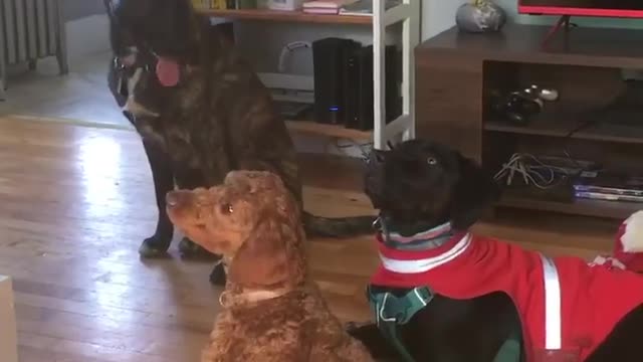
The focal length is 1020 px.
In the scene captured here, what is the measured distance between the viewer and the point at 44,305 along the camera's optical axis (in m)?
2.88

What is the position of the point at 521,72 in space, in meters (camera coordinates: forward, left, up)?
(3.71, -0.73, 0.39)

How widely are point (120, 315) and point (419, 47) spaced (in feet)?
4.35

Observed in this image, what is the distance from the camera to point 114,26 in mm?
2994

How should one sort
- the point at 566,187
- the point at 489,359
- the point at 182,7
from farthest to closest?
1. the point at 566,187
2. the point at 182,7
3. the point at 489,359

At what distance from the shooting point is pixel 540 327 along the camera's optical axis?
2.18 meters

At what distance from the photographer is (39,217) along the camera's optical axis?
3.59m

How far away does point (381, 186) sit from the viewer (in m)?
2.21

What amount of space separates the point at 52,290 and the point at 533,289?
1.48 meters

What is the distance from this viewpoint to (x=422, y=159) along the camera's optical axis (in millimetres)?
2225

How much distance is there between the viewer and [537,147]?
12.3ft

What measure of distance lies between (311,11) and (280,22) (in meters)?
0.44

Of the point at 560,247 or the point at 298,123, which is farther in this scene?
the point at 298,123

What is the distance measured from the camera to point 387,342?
251cm

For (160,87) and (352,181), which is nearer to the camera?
(160,87)

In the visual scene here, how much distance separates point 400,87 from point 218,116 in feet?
3.23

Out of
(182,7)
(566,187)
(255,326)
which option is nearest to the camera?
(255,326)

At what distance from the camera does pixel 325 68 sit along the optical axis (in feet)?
12.6

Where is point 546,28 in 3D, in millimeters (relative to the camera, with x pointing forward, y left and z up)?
(3621, -801, 543)

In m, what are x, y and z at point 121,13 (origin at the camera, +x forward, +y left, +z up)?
(2.93, 0.58, 0.48)

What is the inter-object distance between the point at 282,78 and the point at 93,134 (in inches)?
40.1

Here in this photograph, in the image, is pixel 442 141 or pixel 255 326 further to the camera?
pixel 442 141

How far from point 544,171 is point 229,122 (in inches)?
45.8
